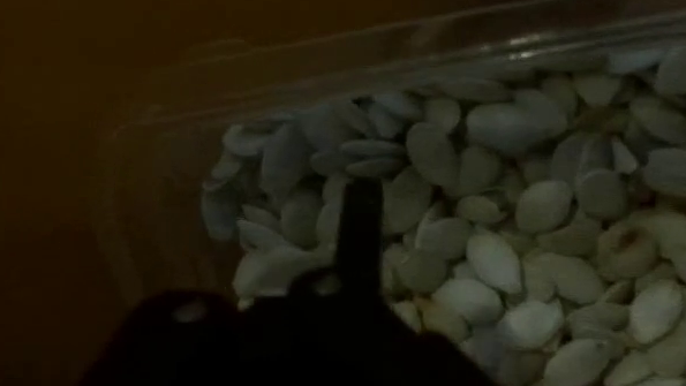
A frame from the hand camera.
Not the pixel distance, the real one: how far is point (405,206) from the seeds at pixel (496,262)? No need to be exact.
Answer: Around 28 millimetres.
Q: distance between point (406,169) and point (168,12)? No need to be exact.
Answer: 92 millimetres
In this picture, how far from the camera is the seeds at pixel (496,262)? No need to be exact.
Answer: Around 222 millimetres.
